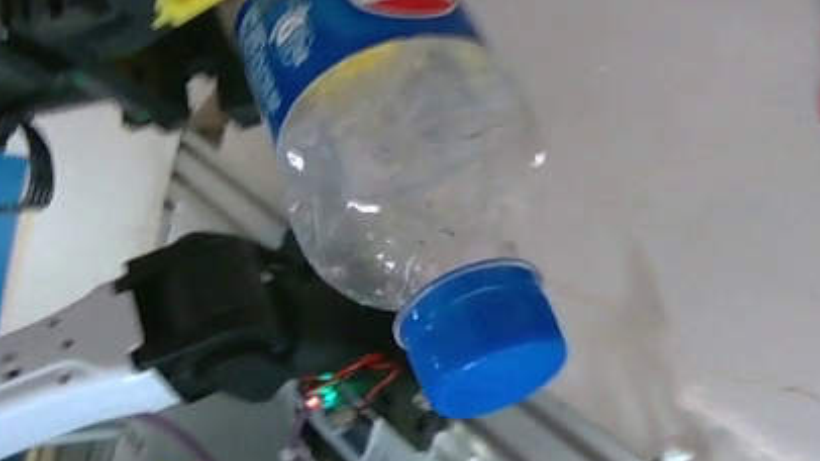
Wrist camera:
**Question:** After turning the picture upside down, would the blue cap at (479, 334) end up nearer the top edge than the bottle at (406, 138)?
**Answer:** yes

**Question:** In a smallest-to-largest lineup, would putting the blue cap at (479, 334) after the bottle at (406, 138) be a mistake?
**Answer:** yes

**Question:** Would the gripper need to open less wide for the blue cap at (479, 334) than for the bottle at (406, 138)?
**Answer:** yes

